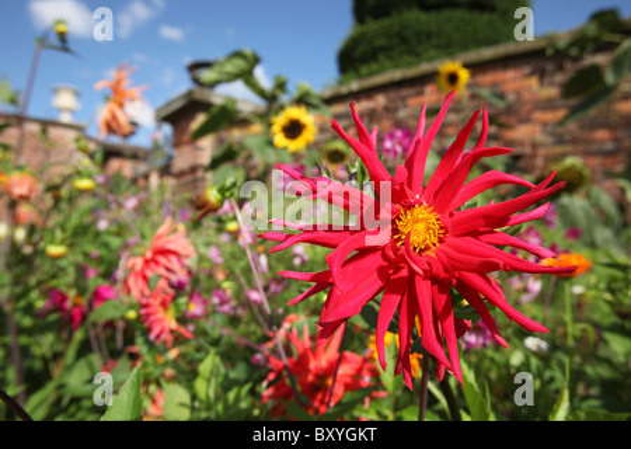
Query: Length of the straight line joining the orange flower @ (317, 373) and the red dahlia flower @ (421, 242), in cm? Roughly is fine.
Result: The direct distance between the orange flower @ (317, 373) and the red dahlia flower @ (421, 242) works out to 21 centimetres.
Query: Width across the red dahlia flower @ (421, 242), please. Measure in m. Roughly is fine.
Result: From the image, the width of the red dahlia flower @ (421, 242) is estimated at 0.15 metres.
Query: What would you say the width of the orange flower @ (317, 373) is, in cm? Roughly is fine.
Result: From the image, the width of the orange flower @ (317, 373) is estimated at 9 centimetres.
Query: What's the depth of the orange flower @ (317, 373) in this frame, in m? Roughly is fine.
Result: The range from the camera to the orange flower @ (317, 373) is 0.43 metres.
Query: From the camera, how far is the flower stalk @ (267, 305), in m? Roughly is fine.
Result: Looking through the camera, the flower stalk @ (267, 305) is about 0.37 metres away.
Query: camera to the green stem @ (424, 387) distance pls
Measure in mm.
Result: The camera is separated from the green stem @ (424, 387) by 280 millimetres.
